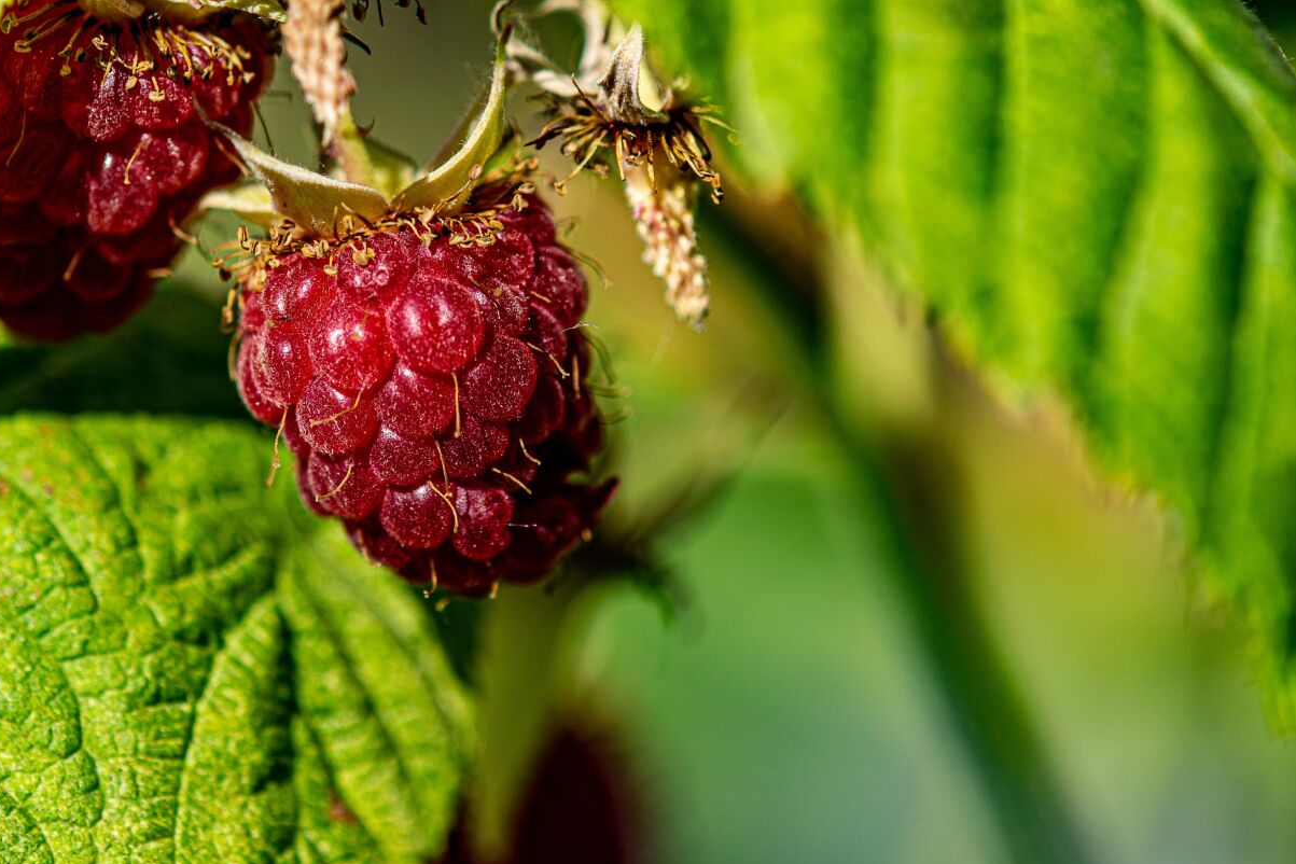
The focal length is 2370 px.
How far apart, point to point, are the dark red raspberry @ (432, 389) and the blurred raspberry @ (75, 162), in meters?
0.021 meters
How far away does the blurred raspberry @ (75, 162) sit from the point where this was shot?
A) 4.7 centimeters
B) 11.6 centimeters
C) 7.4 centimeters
B
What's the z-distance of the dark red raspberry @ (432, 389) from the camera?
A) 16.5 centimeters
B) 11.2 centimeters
B
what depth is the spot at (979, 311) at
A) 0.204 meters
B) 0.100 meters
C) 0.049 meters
B
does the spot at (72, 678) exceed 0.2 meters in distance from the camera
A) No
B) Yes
A
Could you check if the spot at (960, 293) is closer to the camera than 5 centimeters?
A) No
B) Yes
A
